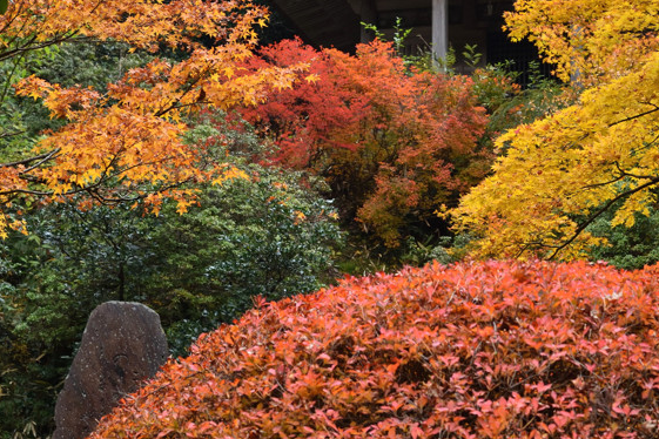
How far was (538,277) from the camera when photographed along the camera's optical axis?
3329 millimetres

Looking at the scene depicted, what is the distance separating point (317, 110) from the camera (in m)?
11.1

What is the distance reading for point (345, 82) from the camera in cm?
1121

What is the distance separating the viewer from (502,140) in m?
6.73

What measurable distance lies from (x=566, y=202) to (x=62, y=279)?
444 centimetres

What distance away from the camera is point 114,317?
6.83 metres

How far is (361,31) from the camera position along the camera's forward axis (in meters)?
17.5

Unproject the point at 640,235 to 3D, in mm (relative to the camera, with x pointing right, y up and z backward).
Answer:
(3243, -172, -9211)

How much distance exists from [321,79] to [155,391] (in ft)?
26.0

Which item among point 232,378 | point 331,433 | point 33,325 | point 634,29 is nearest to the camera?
point 331,433

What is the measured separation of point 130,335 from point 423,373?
4.18m

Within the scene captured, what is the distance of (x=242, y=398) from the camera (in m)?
3.08

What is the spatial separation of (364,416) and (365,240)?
28.3 ft

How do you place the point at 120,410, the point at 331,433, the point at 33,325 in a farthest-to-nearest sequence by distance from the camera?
the point at 33,325 > the point at 120,410 > the point at 331,433

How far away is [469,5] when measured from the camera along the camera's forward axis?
1633 centimetres

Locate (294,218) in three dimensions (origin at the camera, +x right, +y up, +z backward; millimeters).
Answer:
(-332, 8, -8921)

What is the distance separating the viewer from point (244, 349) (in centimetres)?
327

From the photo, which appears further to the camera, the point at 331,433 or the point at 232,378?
the point at 232,378

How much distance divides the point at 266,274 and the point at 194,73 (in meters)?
2.51

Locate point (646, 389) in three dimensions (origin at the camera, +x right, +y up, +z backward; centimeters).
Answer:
(94, -50, -262)

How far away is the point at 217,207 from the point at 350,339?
5875 mm

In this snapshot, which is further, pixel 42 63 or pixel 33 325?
pixel 42 63

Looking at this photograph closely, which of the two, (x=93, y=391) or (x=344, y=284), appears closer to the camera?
(x=344, y=284)
